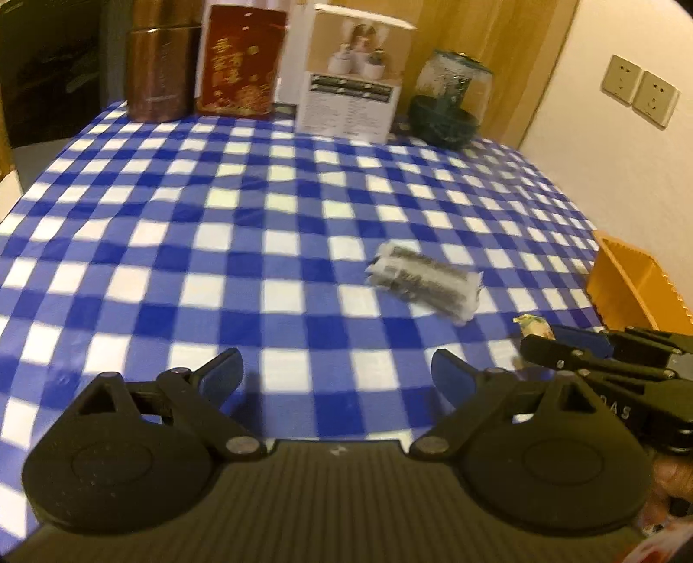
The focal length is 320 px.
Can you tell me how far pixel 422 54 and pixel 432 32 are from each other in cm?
4.9

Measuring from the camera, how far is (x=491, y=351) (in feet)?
0.736

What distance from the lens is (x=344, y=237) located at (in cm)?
28.4

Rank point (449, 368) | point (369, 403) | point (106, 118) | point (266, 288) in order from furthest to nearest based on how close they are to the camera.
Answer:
point (106, 118)
point (266, 288)
point (369, 403)
point (449, 368)

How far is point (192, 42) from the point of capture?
32.9 centimetres

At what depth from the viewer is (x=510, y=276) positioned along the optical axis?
11.67 inches

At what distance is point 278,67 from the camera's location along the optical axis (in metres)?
0.374

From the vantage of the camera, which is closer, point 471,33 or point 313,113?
point 313,113

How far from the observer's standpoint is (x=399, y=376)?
198 mm

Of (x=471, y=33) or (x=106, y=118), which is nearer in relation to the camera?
(x=106, y=118)

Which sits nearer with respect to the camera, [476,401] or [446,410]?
[476,401]

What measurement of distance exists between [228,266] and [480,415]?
0.201 metres

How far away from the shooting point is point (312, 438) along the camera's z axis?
157 millimetres

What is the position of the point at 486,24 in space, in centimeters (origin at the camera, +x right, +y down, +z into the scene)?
(28.7, -47.7, 43.1)

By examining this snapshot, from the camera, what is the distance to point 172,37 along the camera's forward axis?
0.300 meters

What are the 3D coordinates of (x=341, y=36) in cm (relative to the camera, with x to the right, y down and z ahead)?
(0.5, -30.0, 33.0)

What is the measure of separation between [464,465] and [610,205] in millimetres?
644

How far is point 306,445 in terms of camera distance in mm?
60

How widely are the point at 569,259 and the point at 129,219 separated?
514 mm

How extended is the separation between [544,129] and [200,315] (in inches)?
30.30

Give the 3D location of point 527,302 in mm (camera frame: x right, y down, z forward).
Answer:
(185, 28, 274)

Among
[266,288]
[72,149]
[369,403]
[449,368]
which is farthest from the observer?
[72,149]

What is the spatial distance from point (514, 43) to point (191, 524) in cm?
77.0
